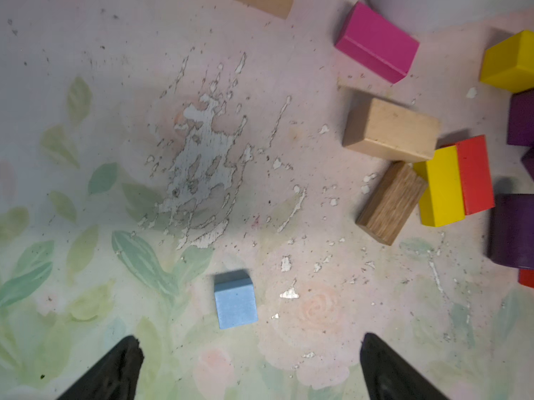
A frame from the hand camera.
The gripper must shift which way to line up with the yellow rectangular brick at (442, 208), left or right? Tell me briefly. The yellow rectangular brick at (442, 208)? right.
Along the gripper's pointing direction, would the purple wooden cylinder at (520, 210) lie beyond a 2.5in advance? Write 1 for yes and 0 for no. 1
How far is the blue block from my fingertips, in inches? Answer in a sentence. It measures 3.4in.
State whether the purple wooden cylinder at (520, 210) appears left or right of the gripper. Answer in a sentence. It's right for the purple wooden cylinder at (520, 210).
